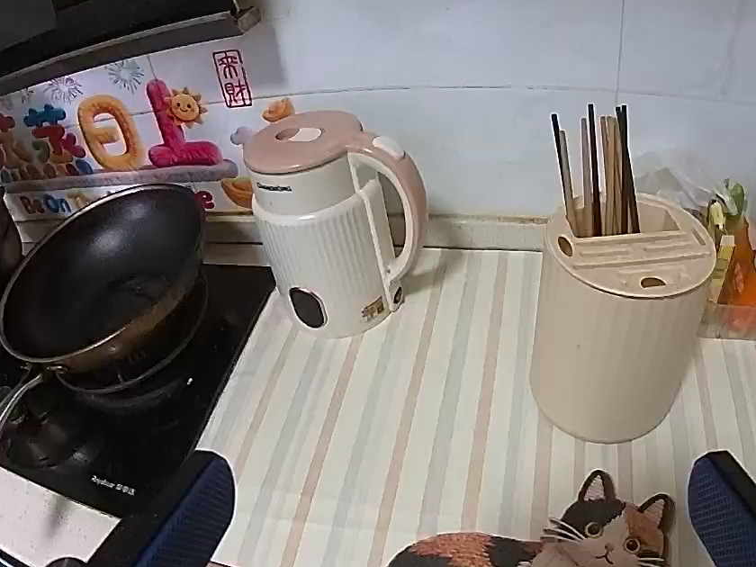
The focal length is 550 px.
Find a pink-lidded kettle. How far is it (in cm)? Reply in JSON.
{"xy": [316, 167], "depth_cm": 51.2}
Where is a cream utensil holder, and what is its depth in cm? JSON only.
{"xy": [621, 301], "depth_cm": 40.0}
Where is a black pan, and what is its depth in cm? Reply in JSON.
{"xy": [91, 297], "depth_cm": 62.7}
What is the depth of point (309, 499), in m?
0.501
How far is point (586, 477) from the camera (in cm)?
50.3
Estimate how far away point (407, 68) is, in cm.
59.5
